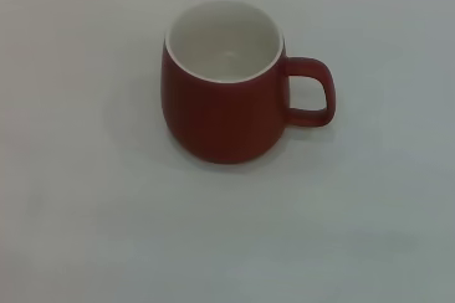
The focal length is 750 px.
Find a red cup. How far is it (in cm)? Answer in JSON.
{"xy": [225, 98], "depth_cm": 49.8}
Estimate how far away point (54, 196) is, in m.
0.539
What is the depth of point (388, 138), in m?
0.589
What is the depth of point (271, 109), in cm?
52.9
